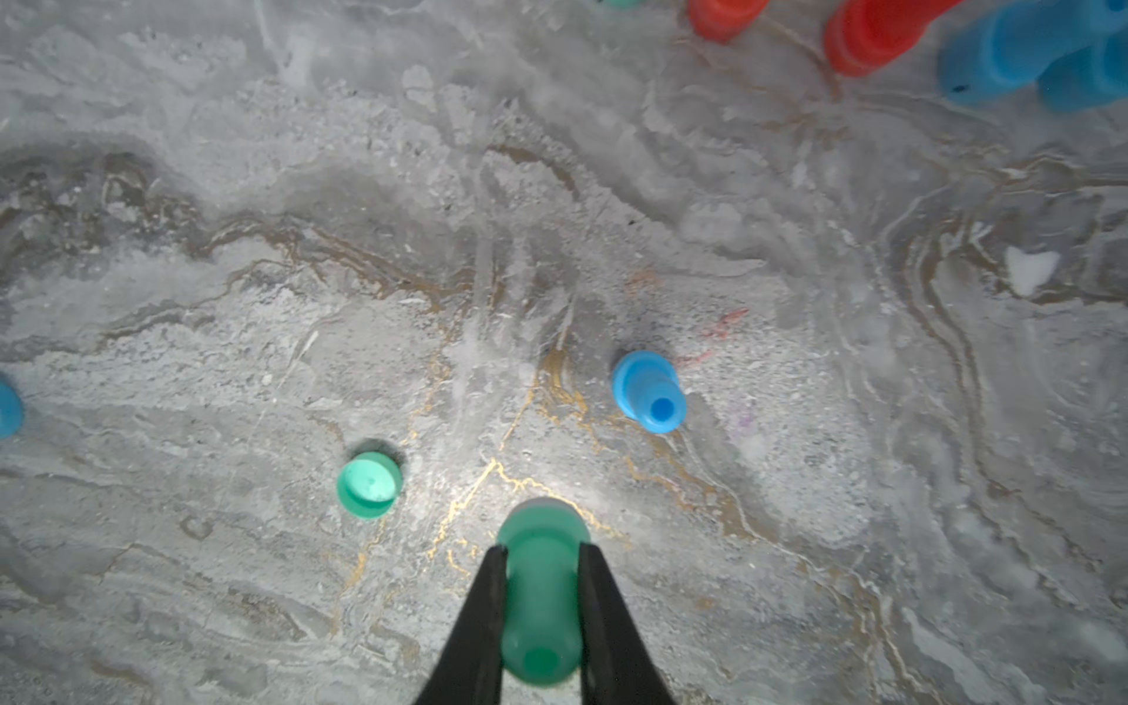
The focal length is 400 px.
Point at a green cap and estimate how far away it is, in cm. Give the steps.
Pixel: (368, 485)
Opposite edges: (350, 513), (387, 455)
Size in pixels = sqrt((387 - 350)^2 + (513 - 455)^2) = 69 px
Physical size: about 3.0 cm
Depth = focal length * physical size / size in pixels = 400 * 3.0 / 69 = 17.4 cm
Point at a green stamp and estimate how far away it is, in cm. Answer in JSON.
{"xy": [541, 604], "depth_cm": 7.7}
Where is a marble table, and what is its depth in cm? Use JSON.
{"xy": [794, 488], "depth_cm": 17.7}
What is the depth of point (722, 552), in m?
0.18
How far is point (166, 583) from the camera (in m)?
0.19
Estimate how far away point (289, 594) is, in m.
0.19
